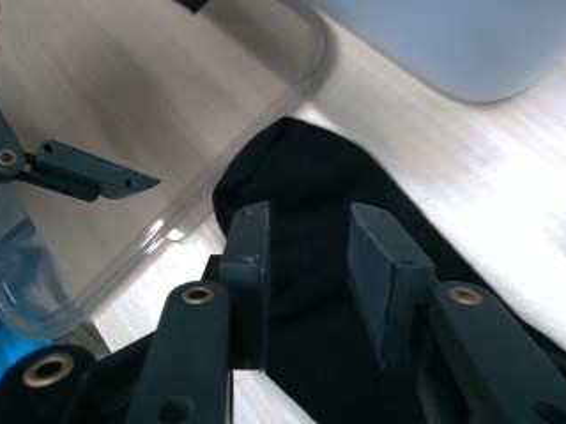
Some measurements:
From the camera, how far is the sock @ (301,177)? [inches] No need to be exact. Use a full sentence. Along the camera's viewing axis, the sock @ (301,177) is 7 in out.
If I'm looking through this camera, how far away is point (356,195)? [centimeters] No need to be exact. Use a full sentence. Along the camera's viewing axis, point (356,195) is 18 cm out.
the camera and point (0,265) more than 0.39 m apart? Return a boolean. False
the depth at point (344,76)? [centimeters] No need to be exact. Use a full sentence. In this image, the depth of point (344,76) is roughly 20 cm.
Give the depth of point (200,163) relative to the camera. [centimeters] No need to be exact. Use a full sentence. Along the camera's viewing axis, point (200,163) is 20 cm out.
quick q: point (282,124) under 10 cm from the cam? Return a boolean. False
